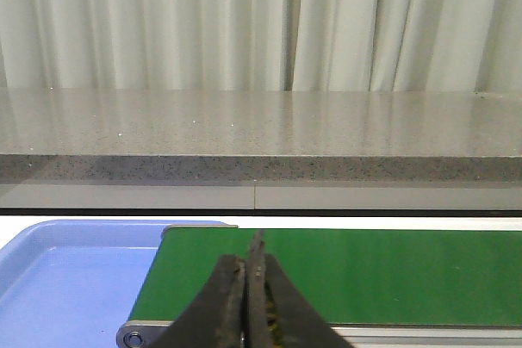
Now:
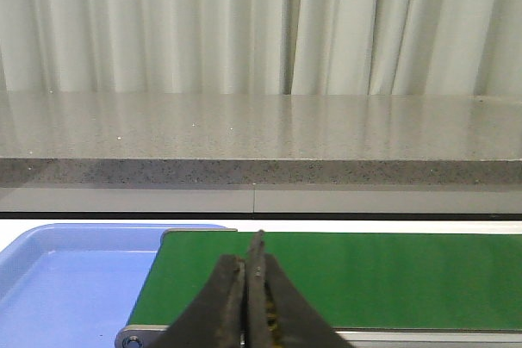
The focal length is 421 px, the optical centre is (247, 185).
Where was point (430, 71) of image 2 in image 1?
[431, 68]
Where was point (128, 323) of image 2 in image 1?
[129, 319]
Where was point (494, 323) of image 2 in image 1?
[496, 319]
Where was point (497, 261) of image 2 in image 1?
[498, 257]
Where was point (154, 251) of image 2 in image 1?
[155, 248]
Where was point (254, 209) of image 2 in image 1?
[255, 206]
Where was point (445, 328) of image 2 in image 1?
[446, 324]
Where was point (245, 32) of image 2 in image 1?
[246, 28]
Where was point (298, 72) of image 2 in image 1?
[299, 69]
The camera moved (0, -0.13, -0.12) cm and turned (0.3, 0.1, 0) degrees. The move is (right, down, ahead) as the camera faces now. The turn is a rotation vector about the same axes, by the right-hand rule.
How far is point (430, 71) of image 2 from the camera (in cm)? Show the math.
In image 1: (431, 68)
Lens distortion: small
Without the rotation = (431, 68) rotated by (-0.3, -0.1, 0) degrees = (430, 70)
Disparity in y = 70 - 71 = -1 px, too small to triangulate
Estimated depth ≈ 122.3 cm
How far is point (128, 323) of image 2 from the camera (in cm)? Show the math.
In image 1: (129, 319)
Lens distortion: small
Without the rotation = (129, 319) rotated by (-0.3, -0.1, 0) degrees = (128, 321)
Disparity in y = 321 - 323 = -2 px, too small to triangulate
Estimated depth ≈ 30.9 cm
